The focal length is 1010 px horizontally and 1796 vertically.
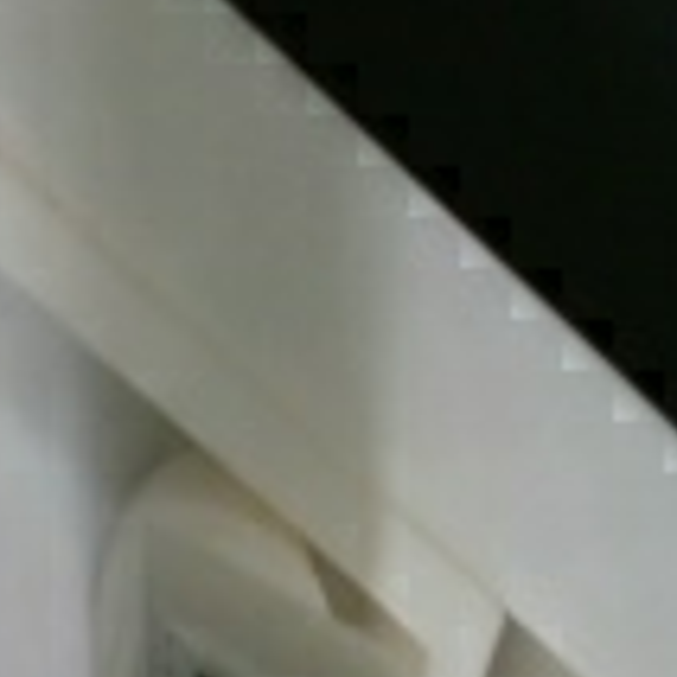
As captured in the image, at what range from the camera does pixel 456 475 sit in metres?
0.12

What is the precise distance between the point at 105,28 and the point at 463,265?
43 mm

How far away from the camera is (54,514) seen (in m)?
0.14

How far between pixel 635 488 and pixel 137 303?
0.197 ft

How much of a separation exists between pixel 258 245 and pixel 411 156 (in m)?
0.04

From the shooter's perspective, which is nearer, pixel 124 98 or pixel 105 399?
pixel 124 98

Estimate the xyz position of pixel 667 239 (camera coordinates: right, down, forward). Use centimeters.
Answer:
(4.7, -0.8, 15.2)

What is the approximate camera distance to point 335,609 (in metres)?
0.12

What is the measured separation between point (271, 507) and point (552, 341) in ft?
0.11

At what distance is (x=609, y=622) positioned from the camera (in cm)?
12.6

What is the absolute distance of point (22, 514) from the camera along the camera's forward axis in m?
0.14

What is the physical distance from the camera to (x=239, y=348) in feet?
0.38

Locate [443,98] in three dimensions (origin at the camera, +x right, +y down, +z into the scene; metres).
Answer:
(0.015, -0.019, 0.144)

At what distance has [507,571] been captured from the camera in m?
0.12

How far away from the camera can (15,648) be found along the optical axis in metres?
0.14

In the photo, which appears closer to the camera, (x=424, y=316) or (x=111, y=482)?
(x=424, y=316)

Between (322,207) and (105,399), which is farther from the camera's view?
(105,399)

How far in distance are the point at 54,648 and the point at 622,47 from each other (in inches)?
3.69

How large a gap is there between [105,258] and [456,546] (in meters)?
0.04

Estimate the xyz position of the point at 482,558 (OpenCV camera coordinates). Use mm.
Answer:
(17, 15, 122)

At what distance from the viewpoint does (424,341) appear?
0.12 metres
